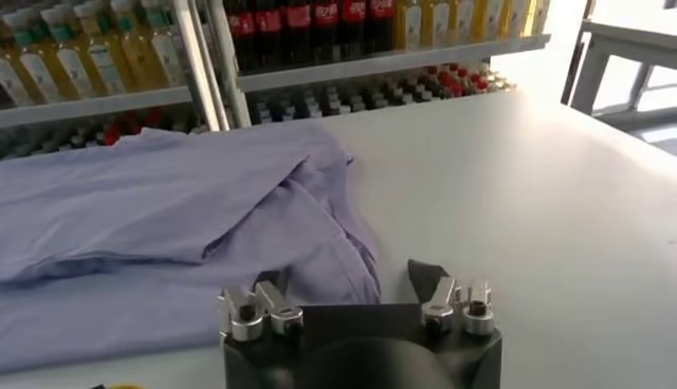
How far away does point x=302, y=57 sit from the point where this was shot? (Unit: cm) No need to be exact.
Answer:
91
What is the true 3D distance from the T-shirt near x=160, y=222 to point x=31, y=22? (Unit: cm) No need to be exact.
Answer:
87
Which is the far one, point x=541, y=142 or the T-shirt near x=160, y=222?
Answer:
point x=541, y=142
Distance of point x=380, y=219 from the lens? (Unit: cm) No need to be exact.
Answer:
27
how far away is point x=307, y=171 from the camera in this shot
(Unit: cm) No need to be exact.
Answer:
33
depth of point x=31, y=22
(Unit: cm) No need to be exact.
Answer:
78
